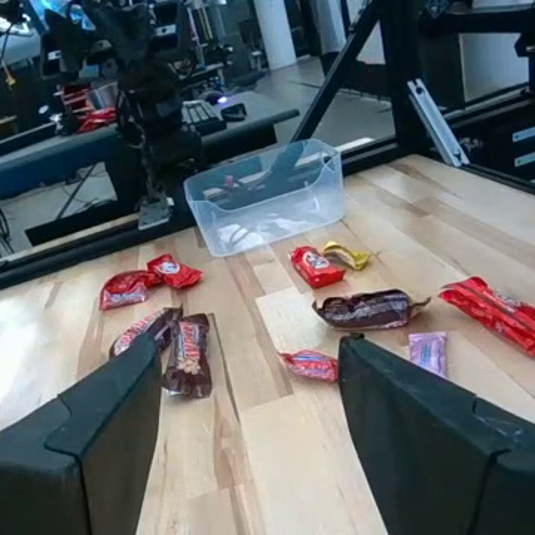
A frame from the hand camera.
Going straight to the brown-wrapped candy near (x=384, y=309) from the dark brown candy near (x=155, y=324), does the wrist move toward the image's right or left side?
right
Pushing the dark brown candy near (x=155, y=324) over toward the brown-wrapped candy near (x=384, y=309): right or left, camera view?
right
